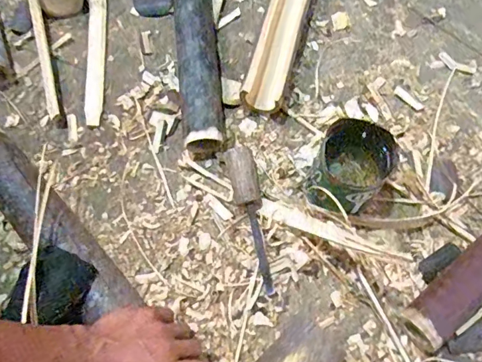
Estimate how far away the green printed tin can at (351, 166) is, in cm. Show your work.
Opposite edges: (372, 122), (335, 212)
Real size ≈ 13.7 cm
Apparent size = √((372 - 335)² + (212 - 122)²) = 97 px
Focal length ≈ 440 px
Depth = focal length · real size / apparent size = 440 · 13.7 / 97 = 62.1 cm
